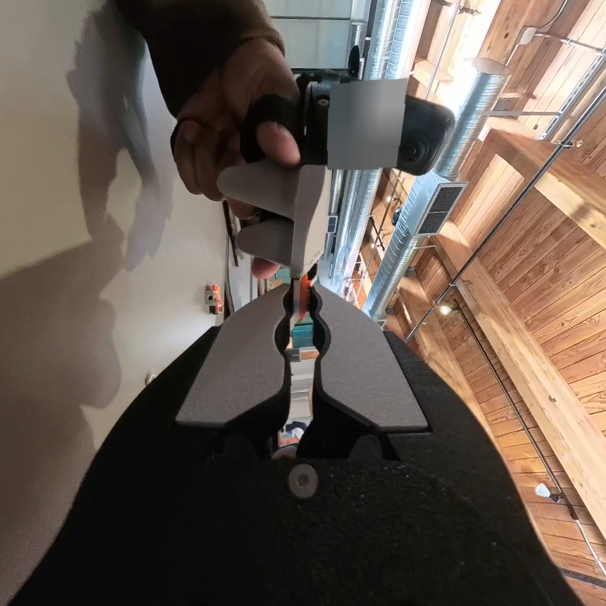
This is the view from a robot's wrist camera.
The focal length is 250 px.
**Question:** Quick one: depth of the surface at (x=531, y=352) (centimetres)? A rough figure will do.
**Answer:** 248 cm

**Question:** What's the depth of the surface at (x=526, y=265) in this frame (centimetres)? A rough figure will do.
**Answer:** 260 cm

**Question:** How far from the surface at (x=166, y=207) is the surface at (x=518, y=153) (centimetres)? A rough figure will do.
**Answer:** 308 cm

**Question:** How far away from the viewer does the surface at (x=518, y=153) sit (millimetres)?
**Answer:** 2211 mm

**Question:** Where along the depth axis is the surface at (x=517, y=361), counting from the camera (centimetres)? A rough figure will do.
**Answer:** 241 cm

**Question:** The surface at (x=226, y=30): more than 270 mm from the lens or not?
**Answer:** no

